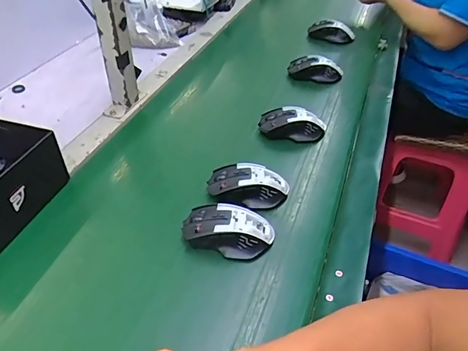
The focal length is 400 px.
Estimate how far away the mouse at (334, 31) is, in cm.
102.1
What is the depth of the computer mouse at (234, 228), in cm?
52.0
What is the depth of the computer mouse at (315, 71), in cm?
86.7
